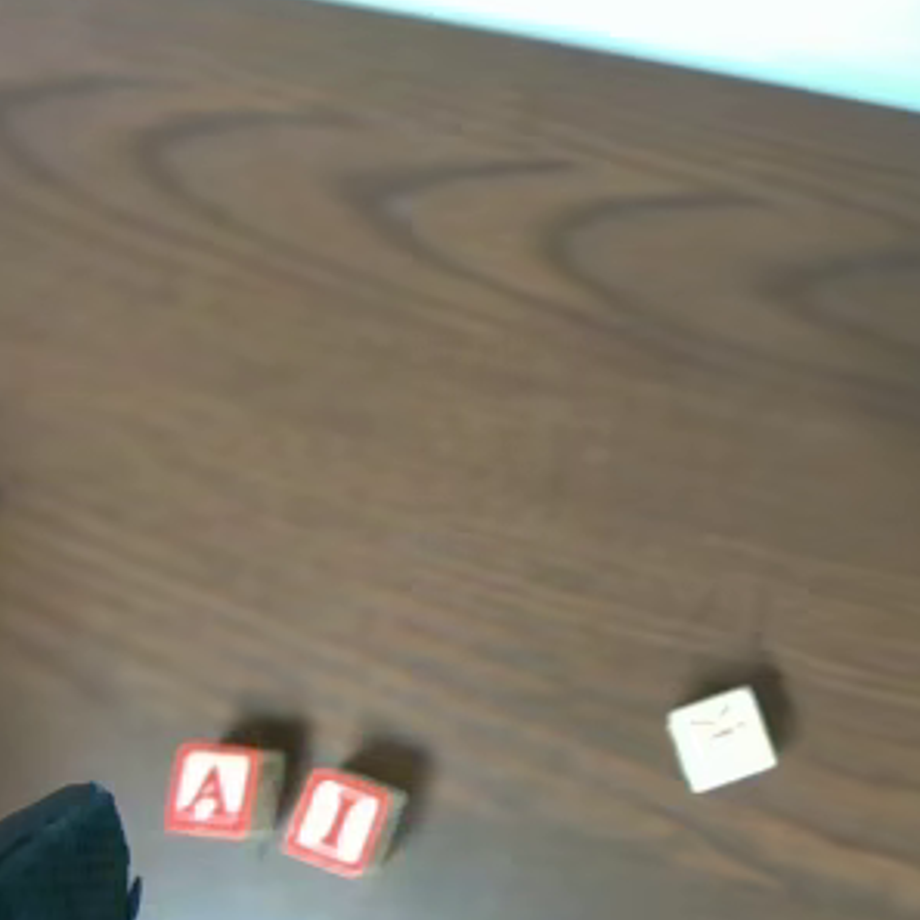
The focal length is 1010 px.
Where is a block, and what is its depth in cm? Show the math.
Location: (717, 729)
Edge pixels: (680, 754), (762, 725)
Size in the image = √((762 - 680)² + (754 - 725)²) = 87 px
Physical size ≈ 3.1 cm
Distance = focal length × physical size / size in the image = 1010 × 3.1 / 87 = 36.0 cm
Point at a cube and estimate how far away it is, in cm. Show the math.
Location: (345, 816)
Edge pixels: (295, 805), (385, 839)
Size in the image = √((385 - 295)² + (839 - 805)²) = 96 px
Physical size ≈ 3.5 cm
Distance = focal length × physical size / size in the image = 1010 × 3.5 / 96 = 36.8 cm
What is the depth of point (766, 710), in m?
0.395
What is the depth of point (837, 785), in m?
0.386
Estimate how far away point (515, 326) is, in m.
0.447
